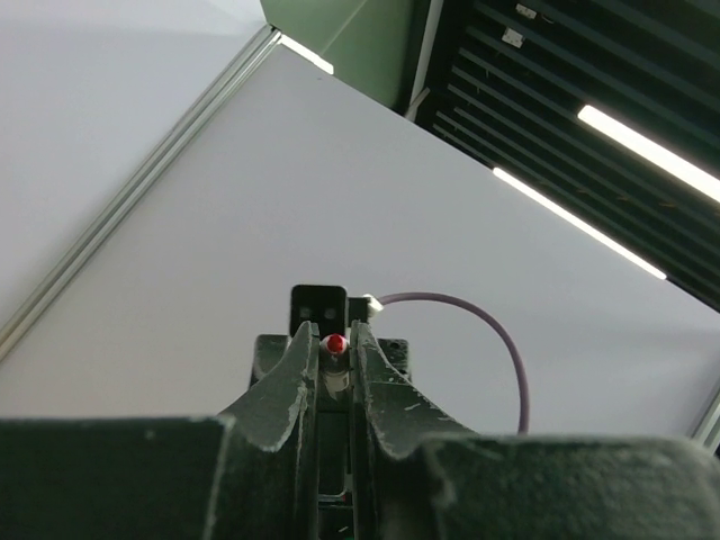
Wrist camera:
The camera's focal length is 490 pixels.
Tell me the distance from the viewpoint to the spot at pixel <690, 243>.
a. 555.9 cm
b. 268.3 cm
b
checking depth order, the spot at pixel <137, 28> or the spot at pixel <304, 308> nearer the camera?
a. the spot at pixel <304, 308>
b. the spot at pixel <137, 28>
a
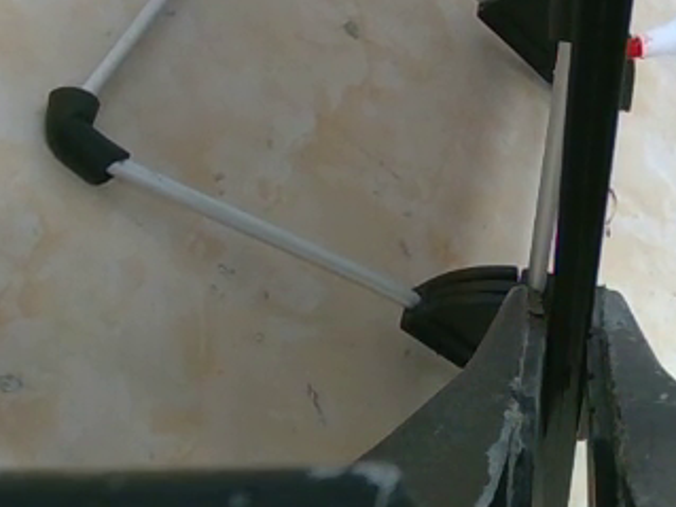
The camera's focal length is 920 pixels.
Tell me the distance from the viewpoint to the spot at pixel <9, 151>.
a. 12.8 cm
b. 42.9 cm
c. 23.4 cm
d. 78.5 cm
c
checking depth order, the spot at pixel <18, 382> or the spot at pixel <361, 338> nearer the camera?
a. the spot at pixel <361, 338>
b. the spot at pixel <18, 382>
b
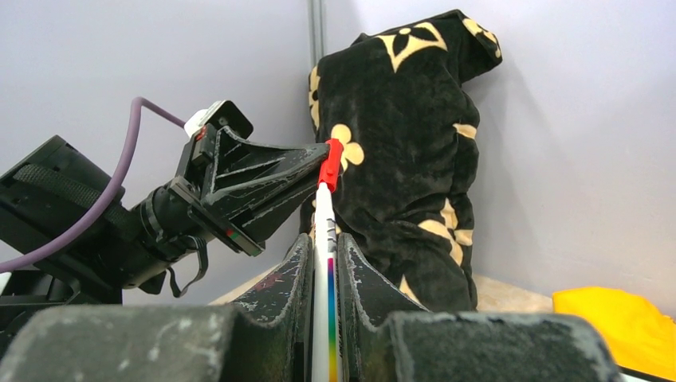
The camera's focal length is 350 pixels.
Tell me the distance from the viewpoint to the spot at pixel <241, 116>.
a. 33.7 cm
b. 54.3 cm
a
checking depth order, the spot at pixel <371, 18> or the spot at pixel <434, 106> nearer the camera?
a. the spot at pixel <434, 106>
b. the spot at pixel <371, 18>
a
